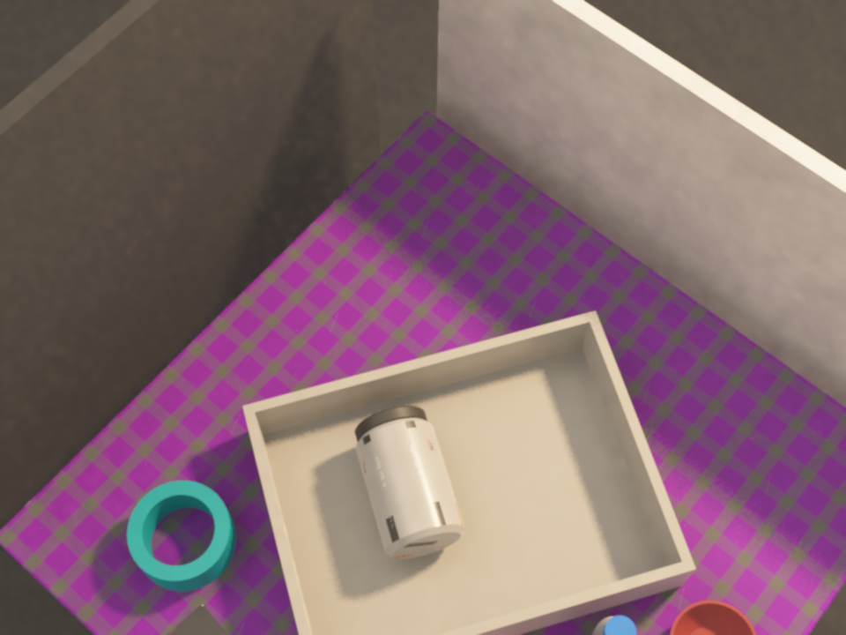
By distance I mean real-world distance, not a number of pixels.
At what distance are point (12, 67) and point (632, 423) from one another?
6.165 feet

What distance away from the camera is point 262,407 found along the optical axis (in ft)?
4.338

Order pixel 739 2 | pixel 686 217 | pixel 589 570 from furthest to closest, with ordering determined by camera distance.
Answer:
pixel 739 2 → pixel 686 217 → pixel 589 570

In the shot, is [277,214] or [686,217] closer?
[686,217]

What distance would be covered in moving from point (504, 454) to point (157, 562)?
0.391 meters

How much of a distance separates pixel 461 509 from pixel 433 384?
0.476 ft

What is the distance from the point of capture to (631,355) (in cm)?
142.9

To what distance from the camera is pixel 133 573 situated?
52.04 inches

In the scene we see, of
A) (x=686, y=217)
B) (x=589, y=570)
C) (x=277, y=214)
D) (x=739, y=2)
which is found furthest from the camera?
(x=739, y=2)

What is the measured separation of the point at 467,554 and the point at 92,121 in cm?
59.0

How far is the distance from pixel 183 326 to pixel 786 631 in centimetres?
83.2

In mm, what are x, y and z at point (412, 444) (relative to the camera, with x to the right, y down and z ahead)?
(-11, 132, 1292)

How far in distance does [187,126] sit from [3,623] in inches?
48.32

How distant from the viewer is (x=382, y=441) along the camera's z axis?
4.246 feet

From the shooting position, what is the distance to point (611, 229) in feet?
5.065

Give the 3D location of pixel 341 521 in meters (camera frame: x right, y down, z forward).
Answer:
(-0.088, 0.221, 1.343)

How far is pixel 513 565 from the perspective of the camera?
52.07 inches

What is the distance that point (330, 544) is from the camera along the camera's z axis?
4.371 ft

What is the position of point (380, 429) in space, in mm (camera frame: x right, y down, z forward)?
(-45, 117, 1299)

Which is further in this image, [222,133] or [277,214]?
[277,214]

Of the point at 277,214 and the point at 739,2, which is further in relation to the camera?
the point at 739,2

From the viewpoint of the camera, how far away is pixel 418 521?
4.116 ft

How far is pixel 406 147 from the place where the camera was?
1.549m
